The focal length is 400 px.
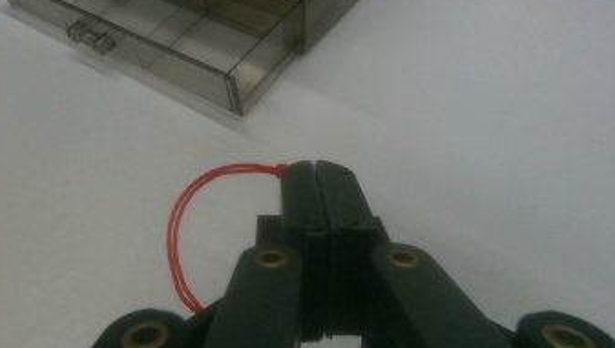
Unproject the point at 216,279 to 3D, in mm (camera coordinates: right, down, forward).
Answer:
(-40, 47, 172)

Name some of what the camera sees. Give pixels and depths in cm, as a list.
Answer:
- drawer (137, 37): 21.8 cm

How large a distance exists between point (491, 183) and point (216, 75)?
14.9 cm

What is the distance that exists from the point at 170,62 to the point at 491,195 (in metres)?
0.183

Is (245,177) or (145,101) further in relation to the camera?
(145,101)

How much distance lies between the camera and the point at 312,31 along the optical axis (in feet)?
0.806

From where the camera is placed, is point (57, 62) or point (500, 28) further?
point (500, 28)

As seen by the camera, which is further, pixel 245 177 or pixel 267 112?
pixel 267 112

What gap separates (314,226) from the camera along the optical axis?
8.2 cm

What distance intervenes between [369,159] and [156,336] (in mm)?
165

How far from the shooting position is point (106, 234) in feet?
0.601

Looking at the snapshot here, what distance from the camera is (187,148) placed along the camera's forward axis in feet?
0.696

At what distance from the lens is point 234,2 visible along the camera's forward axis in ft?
0.856

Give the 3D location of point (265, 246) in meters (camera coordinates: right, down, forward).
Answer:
(-0.008, 0.014, 0.077)

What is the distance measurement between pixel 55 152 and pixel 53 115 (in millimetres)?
30

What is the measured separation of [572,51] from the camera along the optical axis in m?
0.259

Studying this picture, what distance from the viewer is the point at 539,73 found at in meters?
0.247

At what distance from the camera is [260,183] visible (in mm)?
200
